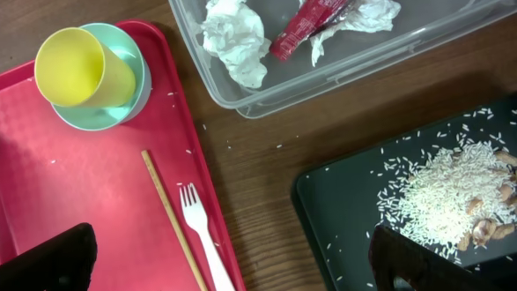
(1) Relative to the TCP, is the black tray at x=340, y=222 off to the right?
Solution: Yep.
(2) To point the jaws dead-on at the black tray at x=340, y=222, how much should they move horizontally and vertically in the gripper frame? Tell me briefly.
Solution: Move 11.6 cm right and 14.7 cm down.
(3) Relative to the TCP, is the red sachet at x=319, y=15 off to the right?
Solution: Yep.
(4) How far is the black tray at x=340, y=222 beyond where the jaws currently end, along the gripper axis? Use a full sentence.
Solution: The remaining forward travel before the fingers are even with the black tray at x=340, y=222 is 17.1 cm.
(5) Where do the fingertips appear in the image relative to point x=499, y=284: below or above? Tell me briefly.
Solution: The fingertips appear above point x=499, y=284 in the image.
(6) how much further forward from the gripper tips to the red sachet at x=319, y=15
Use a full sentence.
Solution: The approach-axis offset between the TCP and the red sachet at x=319, y=15 is 24.3 cm.
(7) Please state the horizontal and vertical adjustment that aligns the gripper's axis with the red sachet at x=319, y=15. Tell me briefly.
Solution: The gripper should go 8.7 cm right and 6.0 cm up.
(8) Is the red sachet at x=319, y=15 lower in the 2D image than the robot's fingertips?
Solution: Nope.
